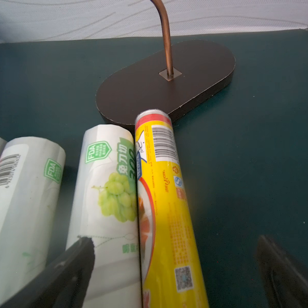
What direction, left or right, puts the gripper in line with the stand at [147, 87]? Left.
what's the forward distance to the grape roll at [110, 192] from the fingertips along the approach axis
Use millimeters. 44 millimeters.
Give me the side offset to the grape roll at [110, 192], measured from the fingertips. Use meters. 0.053 meters to the left.
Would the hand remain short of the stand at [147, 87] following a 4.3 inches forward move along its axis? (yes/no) Yes.
